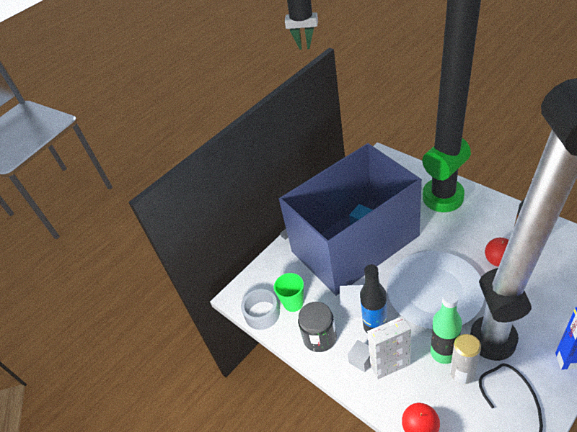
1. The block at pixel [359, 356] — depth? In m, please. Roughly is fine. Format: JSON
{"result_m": 1.2}
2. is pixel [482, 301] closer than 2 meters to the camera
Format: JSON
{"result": true}
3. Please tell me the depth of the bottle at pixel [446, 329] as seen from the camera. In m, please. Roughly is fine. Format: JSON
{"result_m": 1.1}
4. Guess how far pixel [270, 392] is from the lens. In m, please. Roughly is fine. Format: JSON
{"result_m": 1.9}
